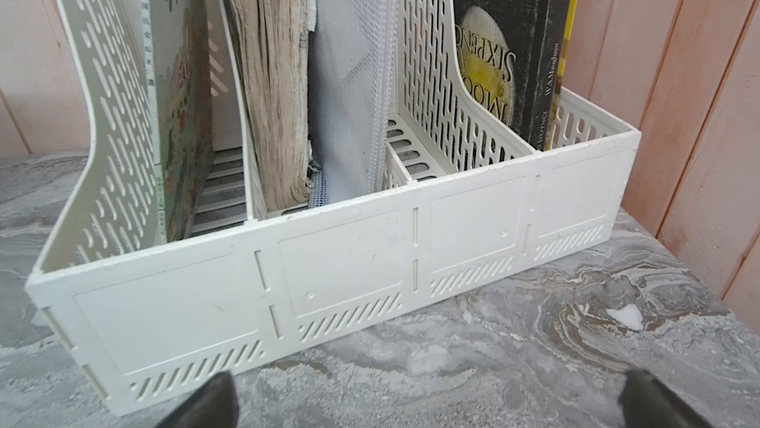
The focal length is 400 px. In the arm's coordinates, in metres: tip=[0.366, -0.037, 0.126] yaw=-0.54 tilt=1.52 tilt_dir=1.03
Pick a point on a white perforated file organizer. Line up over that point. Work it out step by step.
White perforated file organizer: pixel (344, 261)
Going straight down, the gripper lands: below the image
Error right in the image ~ -0.049 m
Error up in the image ~ 0.100 m
Image right, in the arm's axes = (cos(yaw), sin(yaw)) = (cos(-0.54), sin(-0.54)) = (0.858, -0.514)
Image up, in the arm's axes = (-sin(yaw), cos(yaw)) = (0.514, 0.858)
Move = error right * image right + error up * image up = -0.049 * (0.858, -0.514) + 0.100 * (0.514, 0.858) = (0.009, 0.111) m
Target = tip + move = (0.366, -0.037) + (0.009, 0.111) = (0.375, 0.074) m
Length of the move = sqrt(0.009**2 + 0.111**2) = 0.111 m
Lined up to begin with (within 0.02 m)? 0.111 >= 0.02, so no
